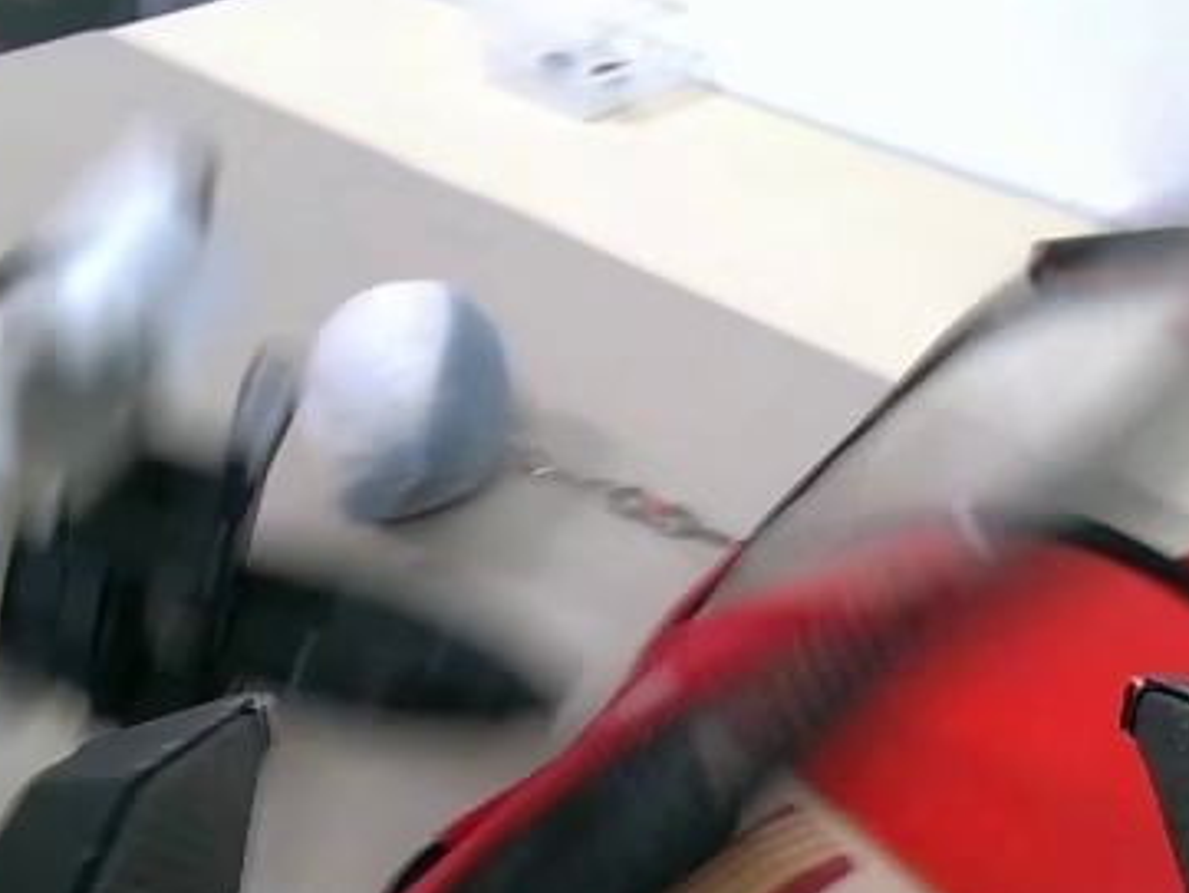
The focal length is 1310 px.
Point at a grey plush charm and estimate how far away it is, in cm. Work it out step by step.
Pixel: (403, 406)
Edges: (405, 281), (405, 515)
Apparent size = 515 - 281 = 234 px
Physical size ≈ 7.1 cm
Distance = focal length * physical size / apparent size = 1310 * 7.1 / 234 = 39.7 cm
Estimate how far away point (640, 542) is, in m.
0.410
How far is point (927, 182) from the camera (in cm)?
64.4
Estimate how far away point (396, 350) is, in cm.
38.2
